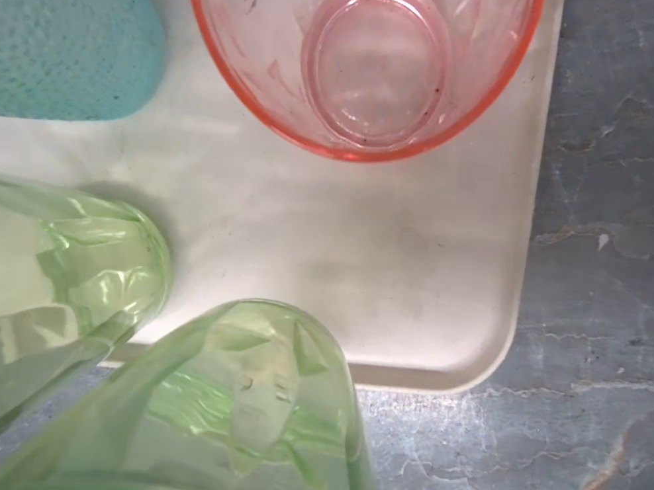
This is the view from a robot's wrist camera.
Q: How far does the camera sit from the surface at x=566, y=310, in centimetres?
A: 19.7
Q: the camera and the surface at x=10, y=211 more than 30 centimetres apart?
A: no
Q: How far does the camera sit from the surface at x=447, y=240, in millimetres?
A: 199
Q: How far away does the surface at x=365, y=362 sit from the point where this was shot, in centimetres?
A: 20.9
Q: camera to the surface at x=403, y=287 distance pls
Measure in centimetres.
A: 20.4
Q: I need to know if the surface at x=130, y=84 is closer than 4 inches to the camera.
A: no
